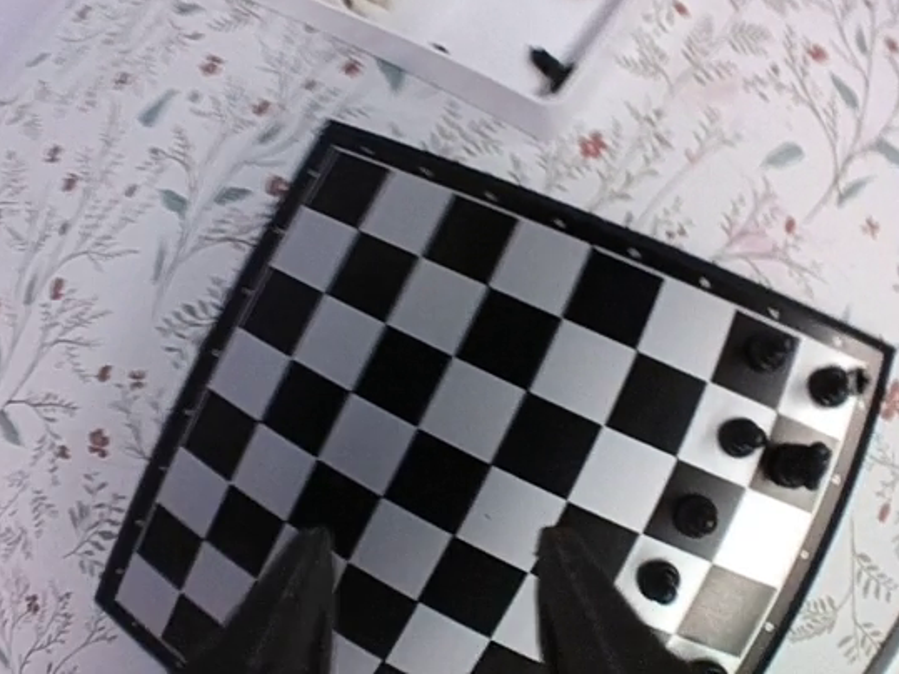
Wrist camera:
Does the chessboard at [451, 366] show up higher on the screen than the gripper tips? Yes.
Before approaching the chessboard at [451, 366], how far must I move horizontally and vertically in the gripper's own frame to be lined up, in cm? The gripper should go 0.6 centimeters to the right and 4.4 centimeters down.
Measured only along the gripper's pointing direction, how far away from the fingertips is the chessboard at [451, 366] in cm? Roughly 12.1 centimeters ahead of the tips.
